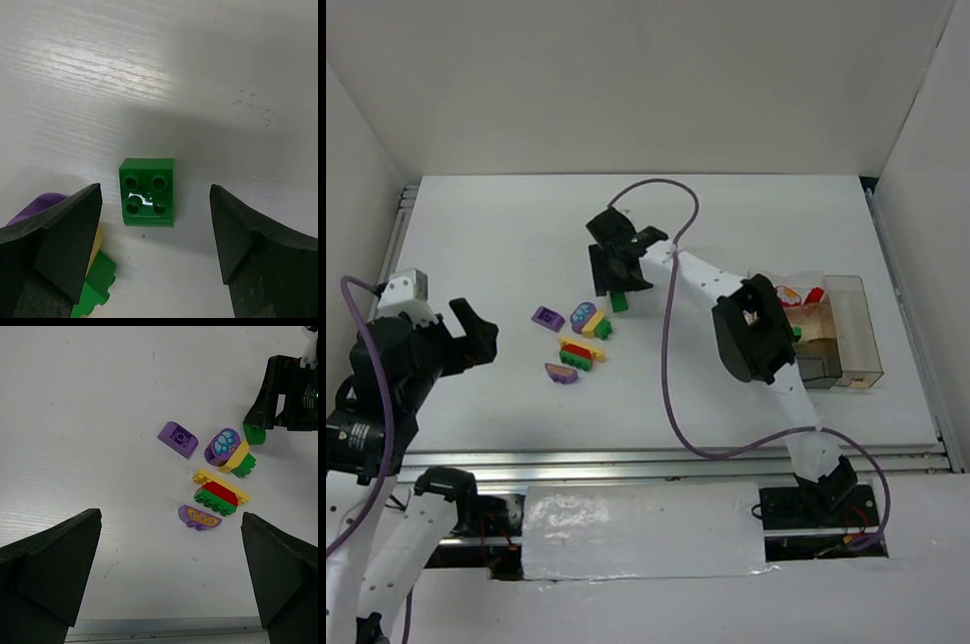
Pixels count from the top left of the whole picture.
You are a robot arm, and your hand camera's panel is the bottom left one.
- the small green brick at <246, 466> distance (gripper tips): 0.305 meters
